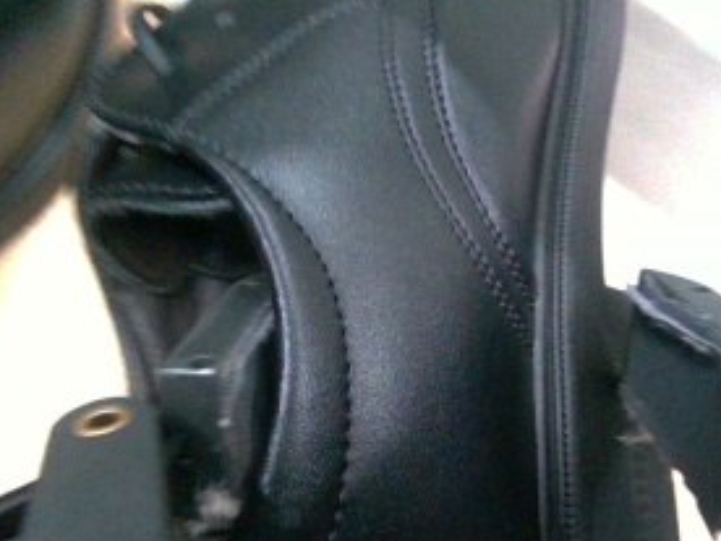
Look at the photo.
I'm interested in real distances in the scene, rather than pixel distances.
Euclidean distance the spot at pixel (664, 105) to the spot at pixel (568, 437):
9.5 inches
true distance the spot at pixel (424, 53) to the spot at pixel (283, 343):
2.4 inches
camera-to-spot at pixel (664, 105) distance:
10.5 inches
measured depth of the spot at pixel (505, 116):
4.0 inches
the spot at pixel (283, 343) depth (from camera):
3.3 inches
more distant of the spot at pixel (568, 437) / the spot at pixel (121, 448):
the spot at pixel (568, 437)
